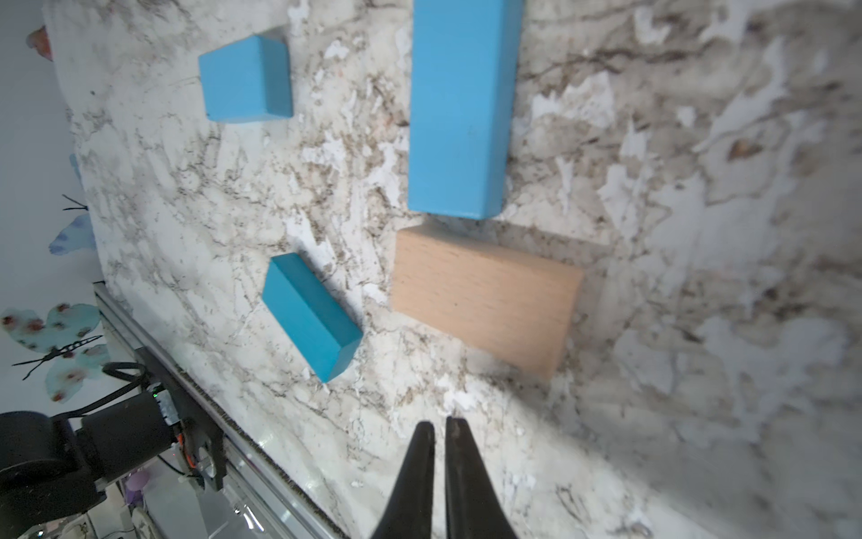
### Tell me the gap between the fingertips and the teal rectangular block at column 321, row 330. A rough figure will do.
7 cm

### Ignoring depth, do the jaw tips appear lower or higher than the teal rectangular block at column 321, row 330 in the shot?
lower

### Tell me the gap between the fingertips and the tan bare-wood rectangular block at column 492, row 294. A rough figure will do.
5 cm

